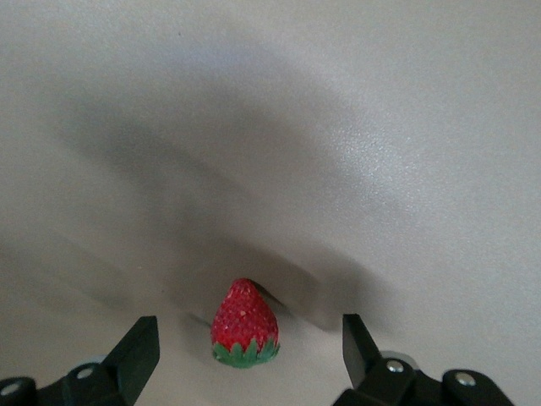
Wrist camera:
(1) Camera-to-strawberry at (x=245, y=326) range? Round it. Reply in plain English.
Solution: 0.13 m from the camera.
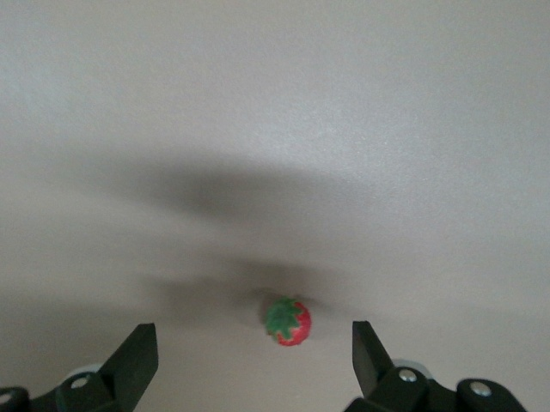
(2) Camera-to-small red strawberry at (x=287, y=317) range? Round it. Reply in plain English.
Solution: 0.22 m from the camera.
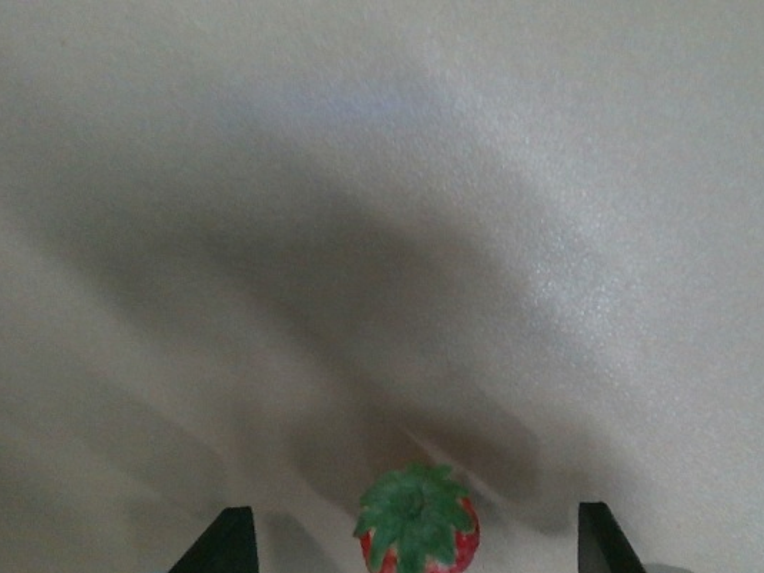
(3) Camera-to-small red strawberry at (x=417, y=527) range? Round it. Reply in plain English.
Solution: 0.12 m from the camera.
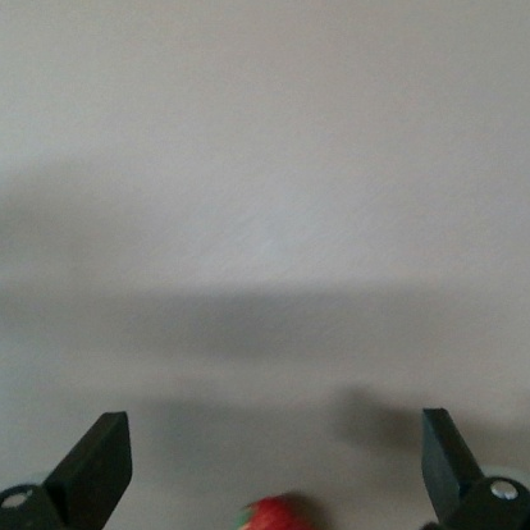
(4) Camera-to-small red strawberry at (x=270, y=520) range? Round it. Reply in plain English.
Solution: 0.22 m from the camera.
